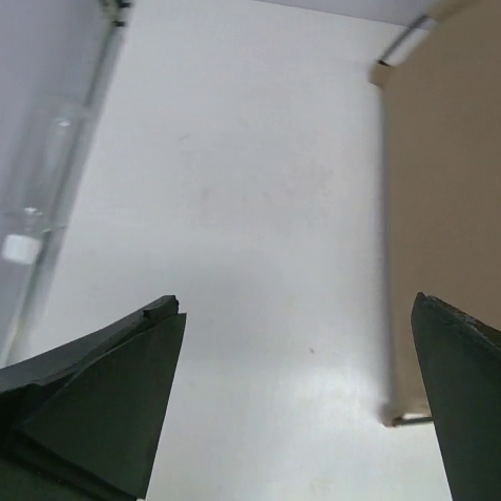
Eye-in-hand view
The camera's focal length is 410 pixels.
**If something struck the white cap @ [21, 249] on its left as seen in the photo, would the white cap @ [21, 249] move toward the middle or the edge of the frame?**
the middle

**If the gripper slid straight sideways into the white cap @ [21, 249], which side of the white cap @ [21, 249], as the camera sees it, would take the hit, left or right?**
right

